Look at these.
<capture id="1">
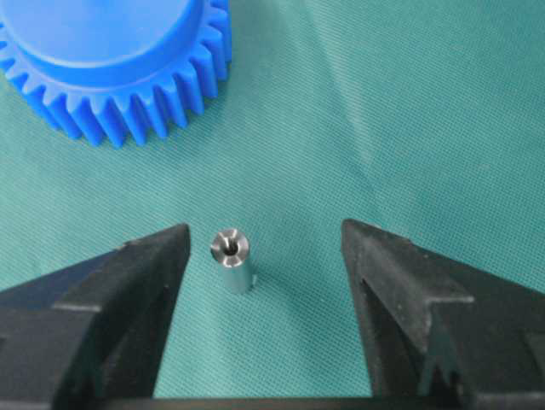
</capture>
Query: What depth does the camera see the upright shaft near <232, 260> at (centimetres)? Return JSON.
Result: {"value_cm": 16.2}
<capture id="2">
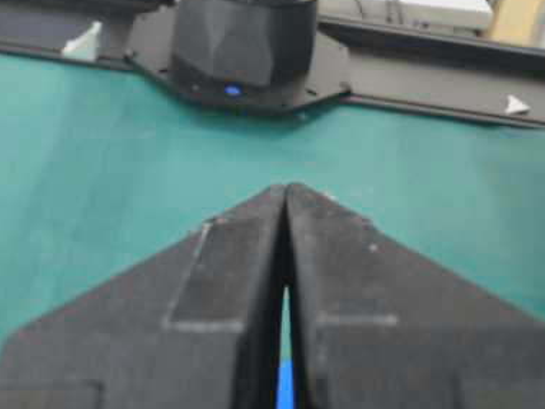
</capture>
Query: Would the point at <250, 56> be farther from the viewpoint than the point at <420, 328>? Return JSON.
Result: {"value": true}
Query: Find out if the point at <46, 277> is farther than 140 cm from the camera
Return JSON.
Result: {"value": false}
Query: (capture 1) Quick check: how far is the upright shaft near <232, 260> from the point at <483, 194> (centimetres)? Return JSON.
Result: {"value_cm": 10.4}
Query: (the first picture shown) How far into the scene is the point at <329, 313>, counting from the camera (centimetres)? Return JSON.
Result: {"value_cm": 19.4}
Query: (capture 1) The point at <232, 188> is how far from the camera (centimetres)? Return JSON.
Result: {"value_cm": 21.0}
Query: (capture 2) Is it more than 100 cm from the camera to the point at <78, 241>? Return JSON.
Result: {"value": false}
